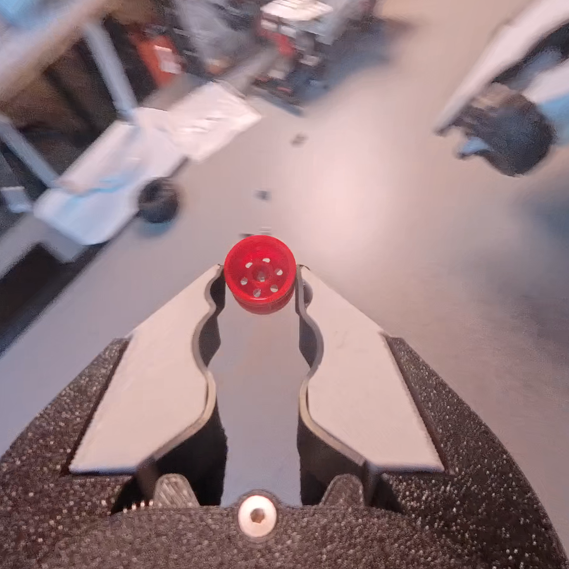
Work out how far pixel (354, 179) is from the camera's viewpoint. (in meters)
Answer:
About 0.336 meters.
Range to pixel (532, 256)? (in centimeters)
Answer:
About 25.4 centimeters.
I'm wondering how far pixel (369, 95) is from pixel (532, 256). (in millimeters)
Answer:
About 253 millimeters.
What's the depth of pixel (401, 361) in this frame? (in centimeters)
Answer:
About 8.9 centimeters.
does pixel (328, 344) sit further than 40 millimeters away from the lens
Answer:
Yes.
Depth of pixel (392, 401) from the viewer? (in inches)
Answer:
About 3.0 inches.
